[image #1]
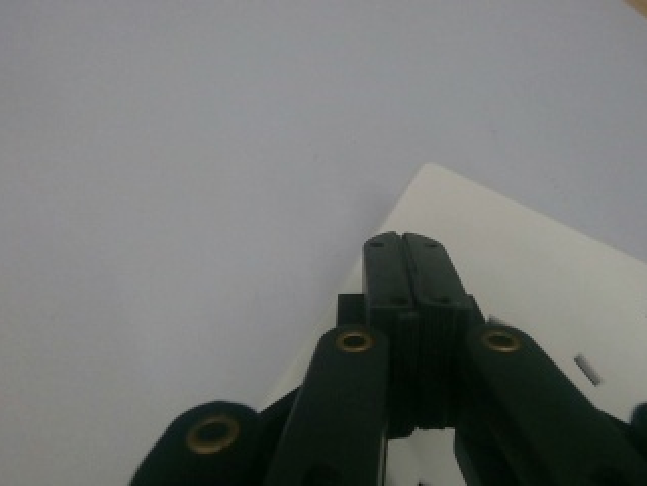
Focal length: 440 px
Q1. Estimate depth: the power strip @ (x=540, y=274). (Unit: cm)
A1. Maybe 12.5 cm.

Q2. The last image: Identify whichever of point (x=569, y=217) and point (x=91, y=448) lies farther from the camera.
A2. Point (x=569, y=217) sits farther back.

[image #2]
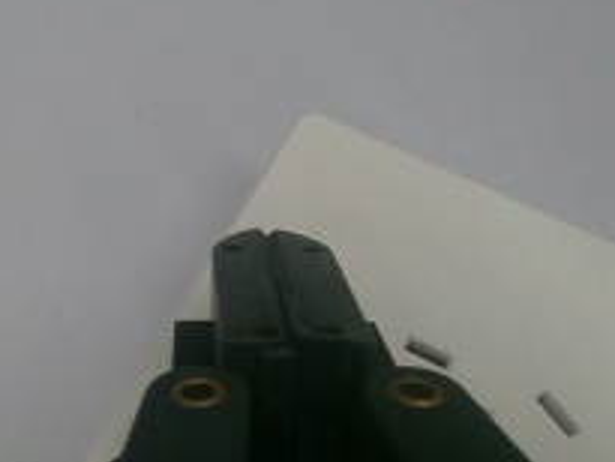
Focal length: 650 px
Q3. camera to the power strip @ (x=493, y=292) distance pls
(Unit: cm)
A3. Approximately 13.4 cm.

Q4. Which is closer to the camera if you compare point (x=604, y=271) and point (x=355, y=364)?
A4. Should be point (x=355, y=364).

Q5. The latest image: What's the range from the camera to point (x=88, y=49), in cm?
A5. Its depth is about 17.7 cm.

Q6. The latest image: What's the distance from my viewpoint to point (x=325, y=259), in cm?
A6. I'd estimate 9.7 cm.

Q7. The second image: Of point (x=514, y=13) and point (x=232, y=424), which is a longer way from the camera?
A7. Point (x=514, y=13) is further away.

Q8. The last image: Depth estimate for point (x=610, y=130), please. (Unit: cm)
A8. The camera is 20.4 cm from point (x=610, y=130).

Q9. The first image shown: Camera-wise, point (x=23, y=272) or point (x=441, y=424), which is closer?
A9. Point (x=441, y=424) sits closer.

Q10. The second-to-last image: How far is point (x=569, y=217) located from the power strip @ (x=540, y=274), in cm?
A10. Looks like 5.6 cm.

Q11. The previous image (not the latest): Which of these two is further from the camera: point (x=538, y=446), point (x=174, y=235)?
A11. Point (x=174, y=235), it's more distant.

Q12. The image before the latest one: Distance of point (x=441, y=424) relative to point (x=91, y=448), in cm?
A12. I get 9.5 cm.

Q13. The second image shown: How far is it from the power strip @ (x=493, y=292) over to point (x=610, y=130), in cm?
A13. 9.5 cm or so.

